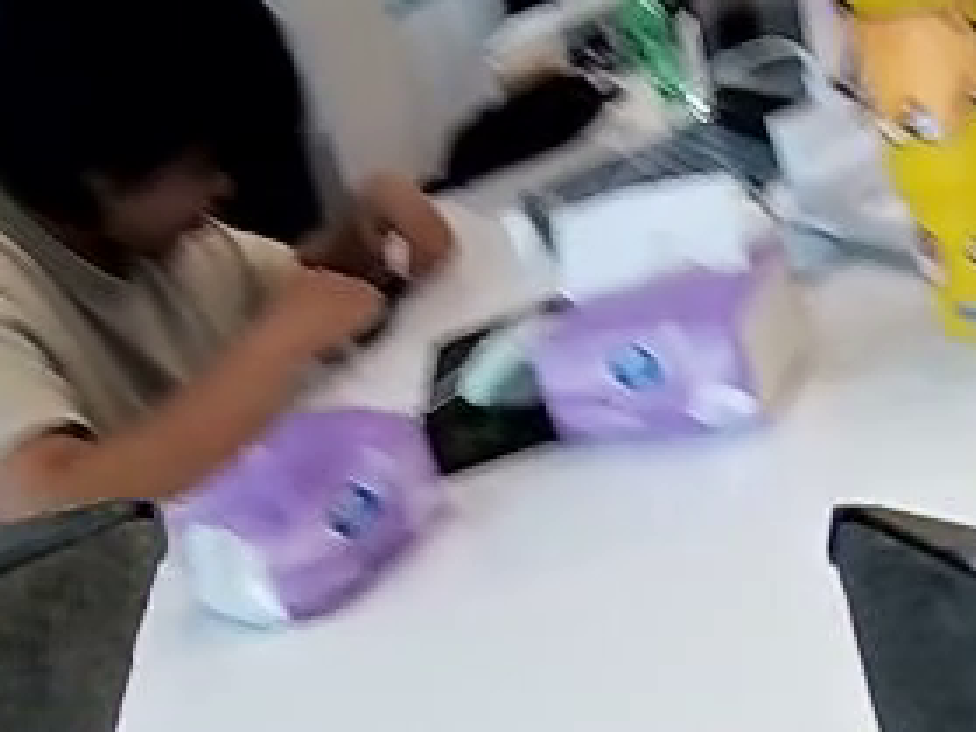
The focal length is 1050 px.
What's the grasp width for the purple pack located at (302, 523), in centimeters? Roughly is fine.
Measured across, the purple pack located at (302, 523) comes to 9 cm.
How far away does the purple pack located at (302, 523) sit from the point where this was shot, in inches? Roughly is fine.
Looking through the camera, the purple pack located at (302, 523) is about 20 in away.
